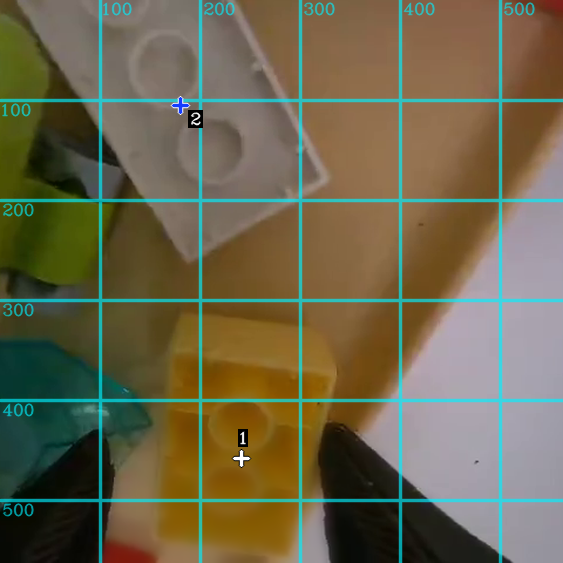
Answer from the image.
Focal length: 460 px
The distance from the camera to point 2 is 8.4cm.
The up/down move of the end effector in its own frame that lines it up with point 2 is 6.5cm up.
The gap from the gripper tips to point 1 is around 0.5cm.
